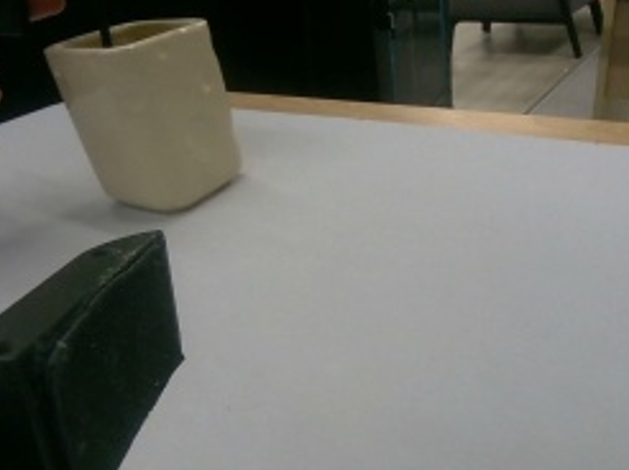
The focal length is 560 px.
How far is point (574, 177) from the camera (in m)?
0.360
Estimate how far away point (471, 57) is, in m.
3.454
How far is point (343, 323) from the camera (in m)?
0.262
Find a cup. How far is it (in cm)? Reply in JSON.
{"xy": [141, 85], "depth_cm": 32.4}
